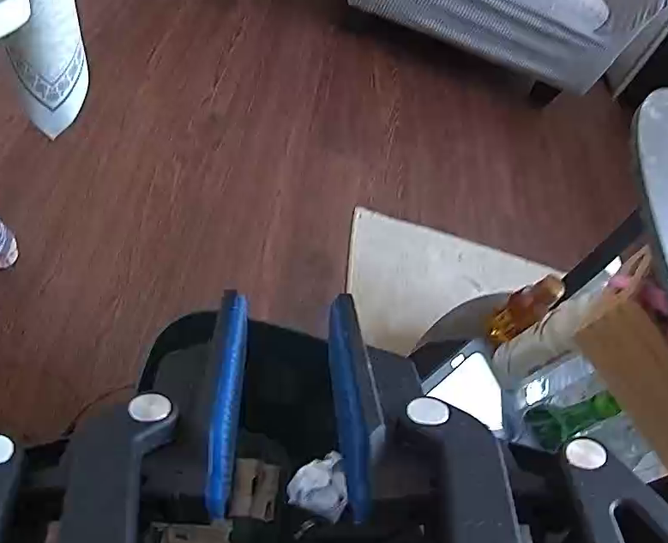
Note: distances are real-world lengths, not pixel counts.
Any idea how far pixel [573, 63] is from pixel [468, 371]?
114.6 cm
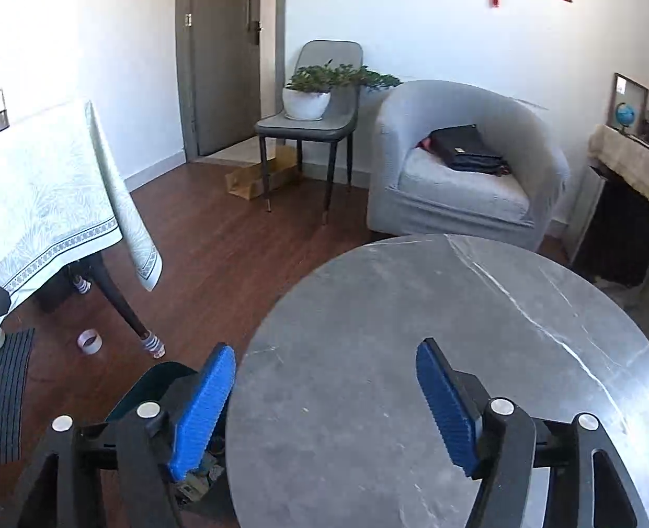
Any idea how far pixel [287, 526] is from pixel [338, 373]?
12.8 cm
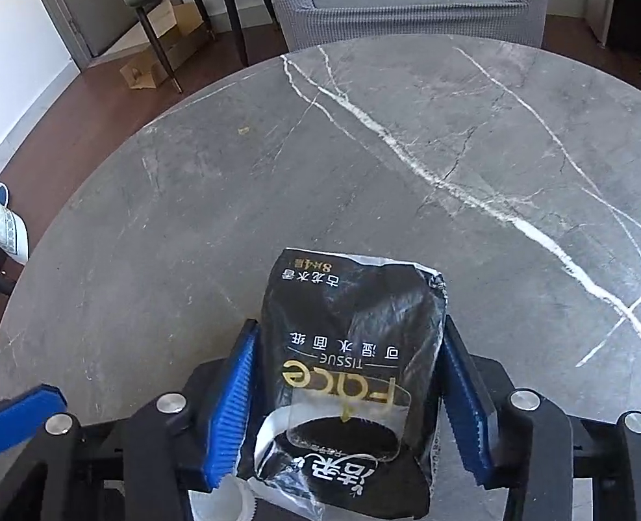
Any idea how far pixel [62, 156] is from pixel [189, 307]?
156.5 cm
